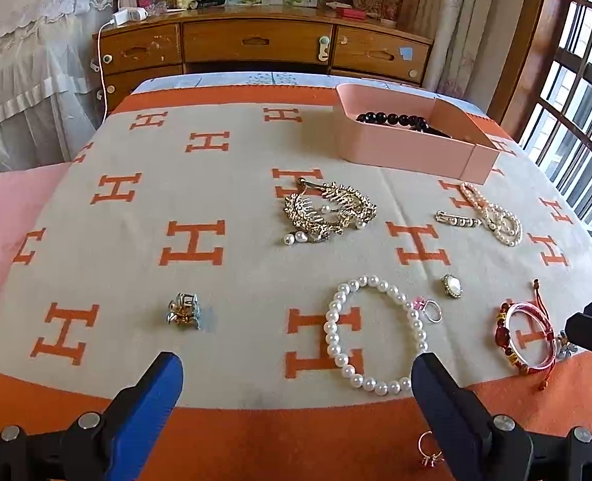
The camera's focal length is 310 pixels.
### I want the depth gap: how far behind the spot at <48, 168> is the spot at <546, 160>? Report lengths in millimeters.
184 mm

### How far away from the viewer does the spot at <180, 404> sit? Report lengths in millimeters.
144 mm

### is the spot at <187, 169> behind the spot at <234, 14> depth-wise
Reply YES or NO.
NO

